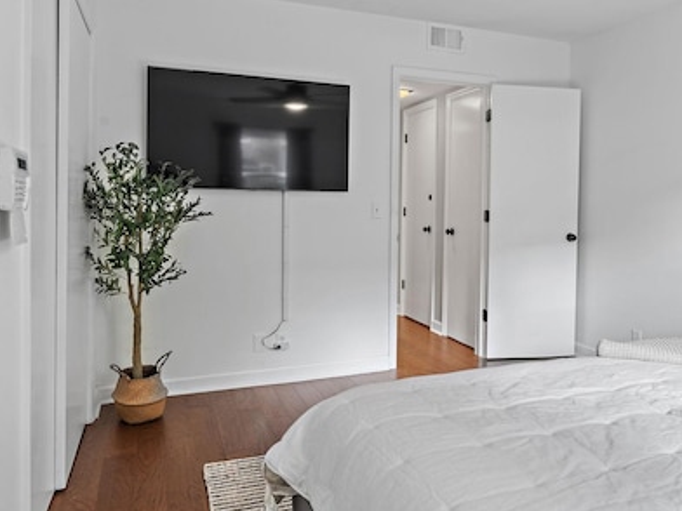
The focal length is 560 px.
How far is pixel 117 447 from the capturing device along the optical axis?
2832 mm

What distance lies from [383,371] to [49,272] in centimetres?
239

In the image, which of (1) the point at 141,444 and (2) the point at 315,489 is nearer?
(2) the point at 315,489

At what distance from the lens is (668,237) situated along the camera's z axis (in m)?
3.46

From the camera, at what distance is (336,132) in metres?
3.74

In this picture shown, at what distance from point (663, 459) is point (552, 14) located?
3337mm

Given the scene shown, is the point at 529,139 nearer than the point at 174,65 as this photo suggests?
No

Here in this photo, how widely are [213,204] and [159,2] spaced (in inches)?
49.2

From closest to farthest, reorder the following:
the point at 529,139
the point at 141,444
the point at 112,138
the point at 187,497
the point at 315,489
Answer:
the point at 315,489, the point at 187,497, the point at 141,444, the point at 112,138, the point at 529,139

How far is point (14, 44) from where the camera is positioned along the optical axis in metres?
1.48

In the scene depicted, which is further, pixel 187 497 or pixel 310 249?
pixel 310 249

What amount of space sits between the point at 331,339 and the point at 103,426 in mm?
1443

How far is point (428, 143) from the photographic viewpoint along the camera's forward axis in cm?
530

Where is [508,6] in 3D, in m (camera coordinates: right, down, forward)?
(1.12, -1.66, 3.52)

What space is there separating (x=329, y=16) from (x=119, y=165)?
1.72 meters

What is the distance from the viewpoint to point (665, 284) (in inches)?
138

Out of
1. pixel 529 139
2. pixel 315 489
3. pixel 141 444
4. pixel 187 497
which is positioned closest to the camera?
pixel 315 489

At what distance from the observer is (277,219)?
12.1 ft

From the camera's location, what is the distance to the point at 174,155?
135 inches

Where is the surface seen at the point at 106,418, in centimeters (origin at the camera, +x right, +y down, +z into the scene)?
(-125, 87, 321)

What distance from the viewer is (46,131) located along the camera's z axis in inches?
81.7

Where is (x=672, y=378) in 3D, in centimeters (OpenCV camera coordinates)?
(109, 40, 177)

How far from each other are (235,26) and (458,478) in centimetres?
317
